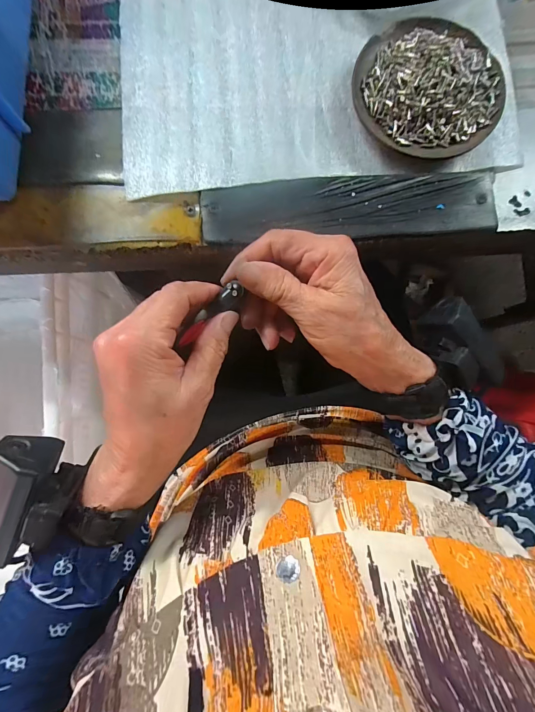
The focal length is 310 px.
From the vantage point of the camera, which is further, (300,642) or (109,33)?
(109,33)

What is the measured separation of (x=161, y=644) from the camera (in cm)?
15.5

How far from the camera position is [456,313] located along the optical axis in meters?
0.212

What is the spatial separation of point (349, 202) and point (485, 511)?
26.5 centimetres

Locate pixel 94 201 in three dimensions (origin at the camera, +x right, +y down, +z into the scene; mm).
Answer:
(-136, -121, 246)

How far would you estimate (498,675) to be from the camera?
0.121 m

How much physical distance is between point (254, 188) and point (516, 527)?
31.6 cm

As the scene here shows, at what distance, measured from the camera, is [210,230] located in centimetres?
24.2

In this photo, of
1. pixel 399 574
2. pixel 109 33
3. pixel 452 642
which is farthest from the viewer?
pixel 109 33

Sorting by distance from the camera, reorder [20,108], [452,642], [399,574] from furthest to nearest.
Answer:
[20,108]
[399,574]
[452,642]

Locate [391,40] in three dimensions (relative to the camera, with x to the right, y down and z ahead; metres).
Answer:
(0.099, -0.251, 0.249)

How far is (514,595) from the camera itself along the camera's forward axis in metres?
0.144

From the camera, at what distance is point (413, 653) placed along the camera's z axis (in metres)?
0.130

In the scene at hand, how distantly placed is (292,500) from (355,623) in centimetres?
7.7

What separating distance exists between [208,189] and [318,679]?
29.9cm

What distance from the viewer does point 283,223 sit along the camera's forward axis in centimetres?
24.2

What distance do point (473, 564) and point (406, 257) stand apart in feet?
2.891

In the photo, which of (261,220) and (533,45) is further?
(533,45)

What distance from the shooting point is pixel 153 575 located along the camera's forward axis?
0.199m

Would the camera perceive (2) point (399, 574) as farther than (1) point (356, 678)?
Yes

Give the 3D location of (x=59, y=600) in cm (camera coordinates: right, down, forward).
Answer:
(-12.9, 15.2, 19.4)

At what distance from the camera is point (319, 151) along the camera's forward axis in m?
0.255

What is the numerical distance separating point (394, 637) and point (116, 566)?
0.164 meters
